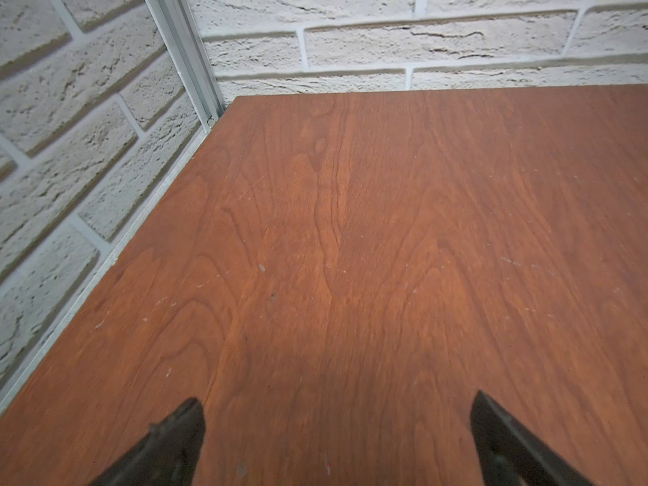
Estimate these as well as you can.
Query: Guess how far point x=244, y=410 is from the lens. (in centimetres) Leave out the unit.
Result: 15.1
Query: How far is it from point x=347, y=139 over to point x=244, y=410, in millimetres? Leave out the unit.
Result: 256
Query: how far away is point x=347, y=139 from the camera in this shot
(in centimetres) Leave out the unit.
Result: 30.4
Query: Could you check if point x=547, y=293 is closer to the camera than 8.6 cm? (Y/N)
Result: N
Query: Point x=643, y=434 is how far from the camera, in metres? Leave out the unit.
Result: 0.118
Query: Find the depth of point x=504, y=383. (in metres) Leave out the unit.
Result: 0.139
